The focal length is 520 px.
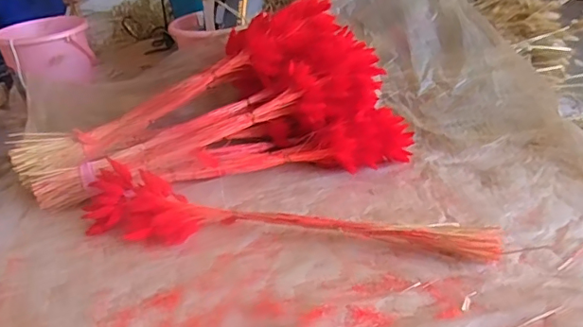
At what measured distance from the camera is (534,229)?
69.5 cm

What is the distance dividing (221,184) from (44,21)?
2.234ft

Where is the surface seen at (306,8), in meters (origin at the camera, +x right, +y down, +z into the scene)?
(0.023, -0.246, 0.832)

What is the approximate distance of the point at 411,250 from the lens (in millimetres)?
684

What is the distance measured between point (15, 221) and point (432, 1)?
2.823 ft

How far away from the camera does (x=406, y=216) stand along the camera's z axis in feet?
2.484

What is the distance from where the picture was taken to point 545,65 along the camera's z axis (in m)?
1.030

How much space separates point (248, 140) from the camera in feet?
3.062

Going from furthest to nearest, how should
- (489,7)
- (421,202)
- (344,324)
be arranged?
(489,7) → (421,202) → (344,324)

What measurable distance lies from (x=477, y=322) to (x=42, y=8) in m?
1.558

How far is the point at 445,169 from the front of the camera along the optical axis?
33.31 inches

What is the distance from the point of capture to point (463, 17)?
40.66 inches

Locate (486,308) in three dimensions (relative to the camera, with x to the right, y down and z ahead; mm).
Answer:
(219, 163, 587)

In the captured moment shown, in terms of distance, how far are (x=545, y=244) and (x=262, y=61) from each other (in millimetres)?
490

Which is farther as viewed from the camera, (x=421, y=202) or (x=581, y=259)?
(x=421, y=202)

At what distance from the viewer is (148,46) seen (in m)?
1.347

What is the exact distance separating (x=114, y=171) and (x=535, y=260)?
0.606 m

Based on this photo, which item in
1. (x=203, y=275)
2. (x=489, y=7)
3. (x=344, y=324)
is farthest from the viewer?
(x=489, y=7)

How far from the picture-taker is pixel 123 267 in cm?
70.8

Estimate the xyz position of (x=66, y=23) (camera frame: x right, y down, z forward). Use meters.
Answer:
(-0.527, -0.329, 1.227)

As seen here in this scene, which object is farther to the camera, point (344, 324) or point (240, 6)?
point (240, 6)

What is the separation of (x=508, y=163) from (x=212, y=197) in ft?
1.549

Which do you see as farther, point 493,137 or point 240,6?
point 240,6
